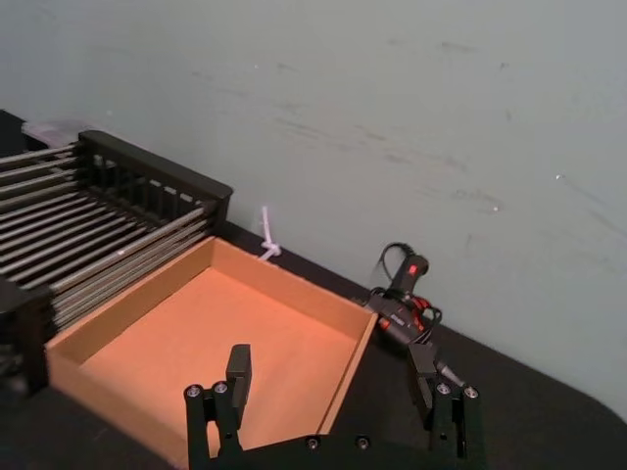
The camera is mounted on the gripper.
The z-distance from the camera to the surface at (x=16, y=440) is 0.247 m.
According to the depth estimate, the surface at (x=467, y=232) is 0.424 m from the camera.
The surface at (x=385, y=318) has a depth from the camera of 0.398 m.
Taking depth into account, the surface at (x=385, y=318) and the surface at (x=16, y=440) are 0.309 m apart.
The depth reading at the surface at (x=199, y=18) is 0.466 m.
